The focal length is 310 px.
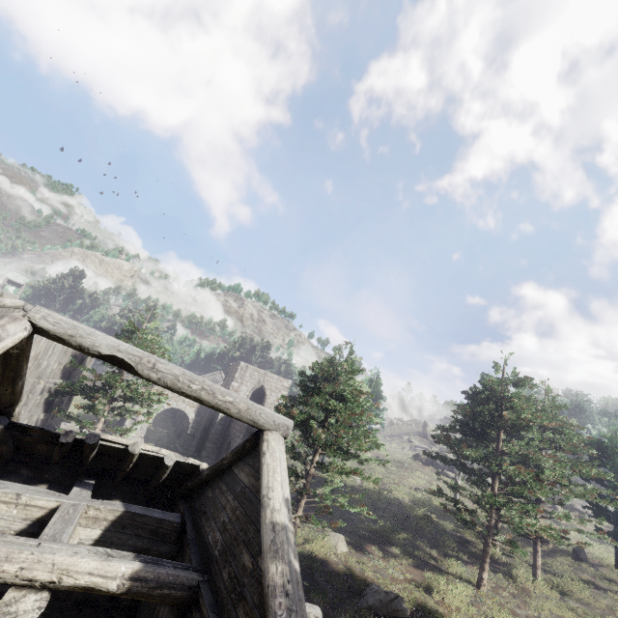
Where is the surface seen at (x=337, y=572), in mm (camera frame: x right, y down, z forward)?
(1246, 11509, 13516)

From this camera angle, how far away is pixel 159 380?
5.64 metres

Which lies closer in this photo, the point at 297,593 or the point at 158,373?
the point at 297,593

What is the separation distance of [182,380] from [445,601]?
16.4 meters

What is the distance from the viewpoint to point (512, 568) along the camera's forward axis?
744 inches

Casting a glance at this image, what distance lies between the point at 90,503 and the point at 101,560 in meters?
2.07

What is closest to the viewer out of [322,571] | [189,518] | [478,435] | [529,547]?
[189,518]

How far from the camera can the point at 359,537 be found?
17.6m

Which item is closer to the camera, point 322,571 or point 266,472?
point 266,472

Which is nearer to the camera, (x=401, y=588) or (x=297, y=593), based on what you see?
(x=297, y=593)

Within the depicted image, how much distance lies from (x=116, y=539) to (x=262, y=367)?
203 feet

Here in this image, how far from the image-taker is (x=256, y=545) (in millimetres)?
4582

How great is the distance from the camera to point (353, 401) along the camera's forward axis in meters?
13.5

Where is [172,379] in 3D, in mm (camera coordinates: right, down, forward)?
(-2515, 1306, 5688)

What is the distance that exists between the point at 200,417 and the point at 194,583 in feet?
92.5

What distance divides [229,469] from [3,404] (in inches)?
186

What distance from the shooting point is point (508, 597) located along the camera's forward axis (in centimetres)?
1559

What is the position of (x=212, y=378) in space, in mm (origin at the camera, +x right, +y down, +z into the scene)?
(-16674, 11982, 53625)

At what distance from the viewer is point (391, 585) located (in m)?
13.8

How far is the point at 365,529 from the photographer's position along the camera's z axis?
62.2ft

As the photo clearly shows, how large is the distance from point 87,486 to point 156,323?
13.8 m

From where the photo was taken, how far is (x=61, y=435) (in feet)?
21.8

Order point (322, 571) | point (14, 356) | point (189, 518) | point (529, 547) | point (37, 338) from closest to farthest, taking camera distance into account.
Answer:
point (14, 356)
point (189, 518)
point (322, 571)
point (37, 338)
point (529, 547)
